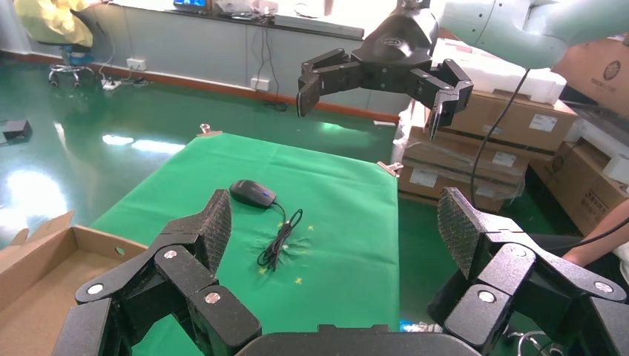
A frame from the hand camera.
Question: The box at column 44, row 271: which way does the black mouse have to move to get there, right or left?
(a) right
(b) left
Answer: b

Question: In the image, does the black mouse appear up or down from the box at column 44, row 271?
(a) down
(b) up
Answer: b

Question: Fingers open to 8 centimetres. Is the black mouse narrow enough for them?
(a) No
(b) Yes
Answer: b

